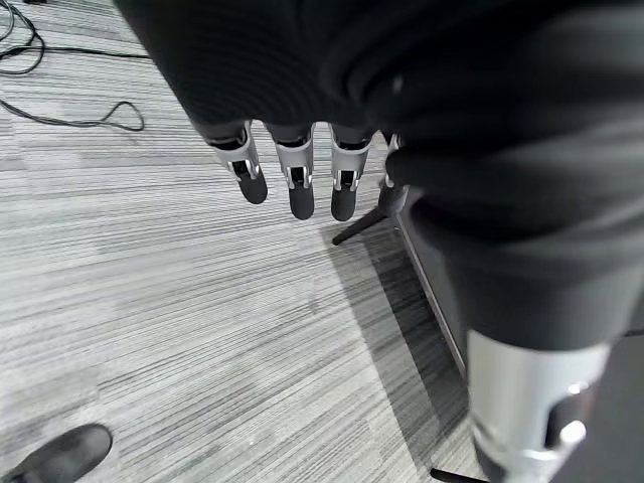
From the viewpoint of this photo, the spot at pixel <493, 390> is 7.3 cm away.
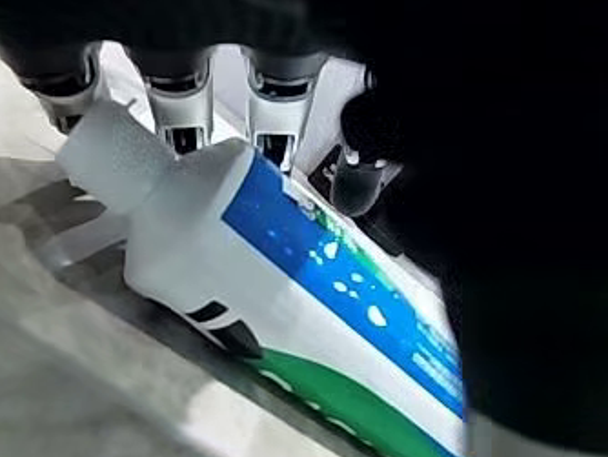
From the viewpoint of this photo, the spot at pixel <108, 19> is 7.1 cm away.
